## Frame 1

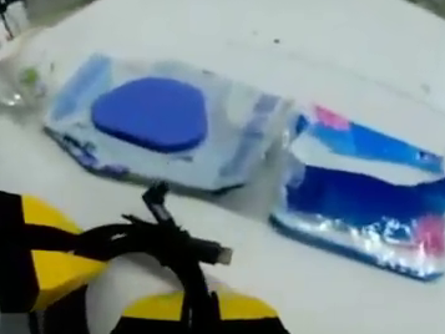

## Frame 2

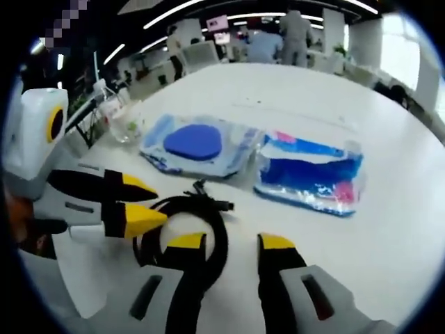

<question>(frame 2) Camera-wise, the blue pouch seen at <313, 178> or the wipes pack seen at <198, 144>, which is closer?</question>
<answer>blue pouch</answer>
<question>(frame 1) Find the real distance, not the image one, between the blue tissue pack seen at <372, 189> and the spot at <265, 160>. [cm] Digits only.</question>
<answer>7.8</answer>
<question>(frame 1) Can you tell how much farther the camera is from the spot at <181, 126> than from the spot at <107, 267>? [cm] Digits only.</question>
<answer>5.2</answer>
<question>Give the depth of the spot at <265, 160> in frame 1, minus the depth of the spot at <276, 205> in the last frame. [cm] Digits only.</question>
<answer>3.1</answer>
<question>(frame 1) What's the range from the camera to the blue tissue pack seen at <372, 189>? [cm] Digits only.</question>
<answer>13.6</answer>
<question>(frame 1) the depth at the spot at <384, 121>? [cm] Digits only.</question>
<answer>21.0</answer>
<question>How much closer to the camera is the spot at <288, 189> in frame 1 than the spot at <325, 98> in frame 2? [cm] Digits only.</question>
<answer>16.7</answer>
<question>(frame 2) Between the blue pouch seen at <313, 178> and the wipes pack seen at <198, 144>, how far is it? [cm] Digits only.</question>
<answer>16.8</answer>
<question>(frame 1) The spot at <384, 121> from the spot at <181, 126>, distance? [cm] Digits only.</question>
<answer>18.3</answer>
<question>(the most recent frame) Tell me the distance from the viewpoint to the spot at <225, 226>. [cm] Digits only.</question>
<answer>14.9</answer>
